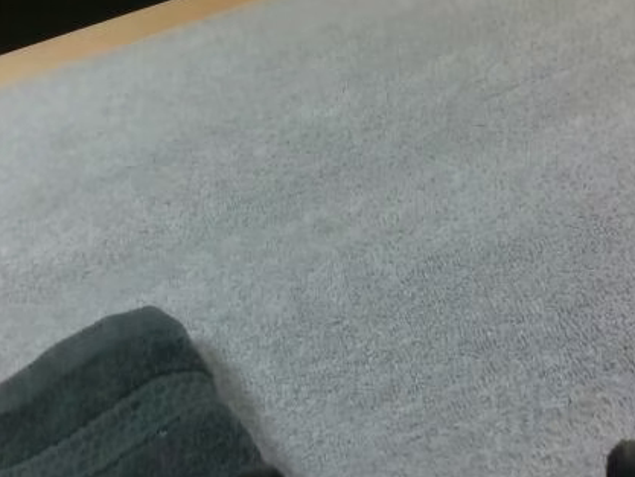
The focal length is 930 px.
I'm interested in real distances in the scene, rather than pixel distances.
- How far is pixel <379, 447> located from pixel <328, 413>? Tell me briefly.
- Roughly 3.1 centimeters in a straight line.
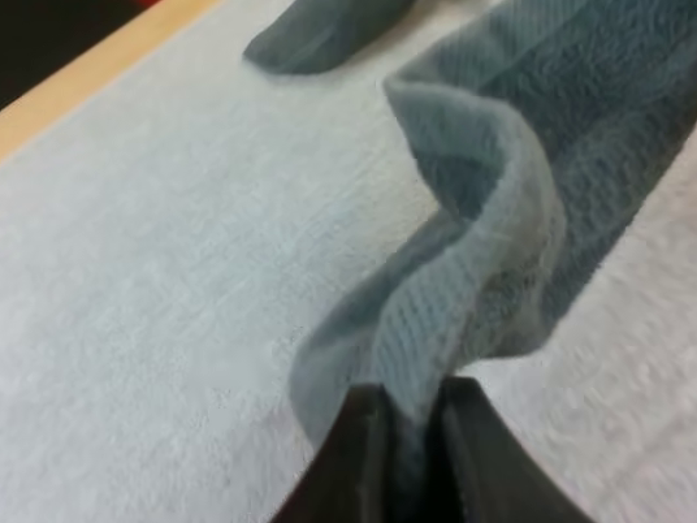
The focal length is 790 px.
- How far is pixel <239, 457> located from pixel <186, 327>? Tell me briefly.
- Roughly 8.9 centimeters in a straight line.
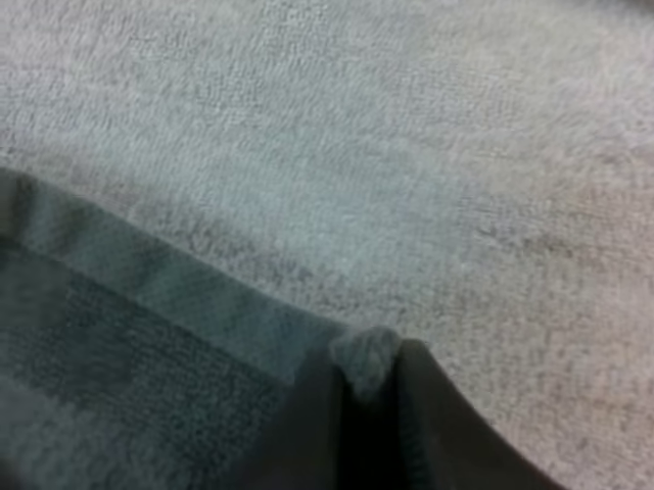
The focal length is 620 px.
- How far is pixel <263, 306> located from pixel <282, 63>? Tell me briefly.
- Roughly 9.3 centimeters in a straight line.
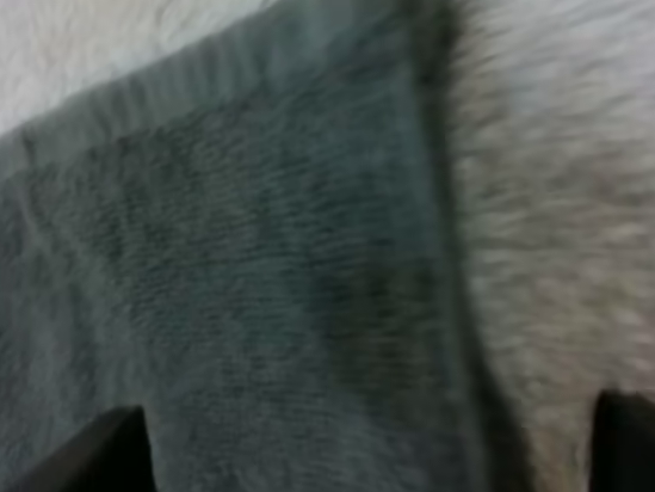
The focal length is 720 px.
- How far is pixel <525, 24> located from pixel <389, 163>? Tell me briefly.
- Roughly 3.1 centimeters in a straight line.
